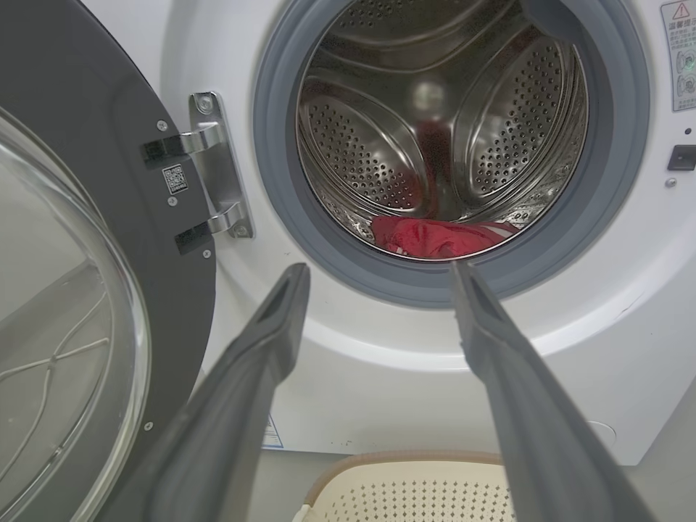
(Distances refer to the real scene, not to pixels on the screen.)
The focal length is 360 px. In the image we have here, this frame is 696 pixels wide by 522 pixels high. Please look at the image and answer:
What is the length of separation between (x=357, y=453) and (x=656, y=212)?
1.665 feet

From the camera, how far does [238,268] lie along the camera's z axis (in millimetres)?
407

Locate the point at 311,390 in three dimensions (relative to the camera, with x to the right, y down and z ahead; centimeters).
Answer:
(-4.8, 17.1, 48.4)

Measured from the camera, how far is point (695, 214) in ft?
0.926

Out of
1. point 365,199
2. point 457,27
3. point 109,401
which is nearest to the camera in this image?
point 109,401

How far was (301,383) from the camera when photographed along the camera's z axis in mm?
477

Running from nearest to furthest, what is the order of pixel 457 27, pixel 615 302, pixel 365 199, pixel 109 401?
pixel 109 401
pixel 615 302
pixel 457 27
pixel 365 199

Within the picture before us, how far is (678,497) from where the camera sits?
0.450 m

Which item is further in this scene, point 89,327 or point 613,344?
point 613,344

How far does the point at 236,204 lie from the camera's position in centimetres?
36.2

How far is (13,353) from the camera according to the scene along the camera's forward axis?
0.814ft

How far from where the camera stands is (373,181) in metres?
0.745

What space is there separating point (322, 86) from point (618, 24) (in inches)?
20.24

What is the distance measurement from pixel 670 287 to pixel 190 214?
0.450 m

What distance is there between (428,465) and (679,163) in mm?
411

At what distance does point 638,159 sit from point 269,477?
64.1 cm

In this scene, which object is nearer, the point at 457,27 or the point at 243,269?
the point at 243,269

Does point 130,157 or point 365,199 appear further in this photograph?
point 365,199

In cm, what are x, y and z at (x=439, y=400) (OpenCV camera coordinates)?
(11.7, 18.0, 45.4)

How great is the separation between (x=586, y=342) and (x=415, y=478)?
262mm

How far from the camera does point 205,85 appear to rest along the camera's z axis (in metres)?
0.315

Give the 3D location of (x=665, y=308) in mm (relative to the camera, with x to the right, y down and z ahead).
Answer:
(320, 49, 323)

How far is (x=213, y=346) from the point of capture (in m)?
0.452
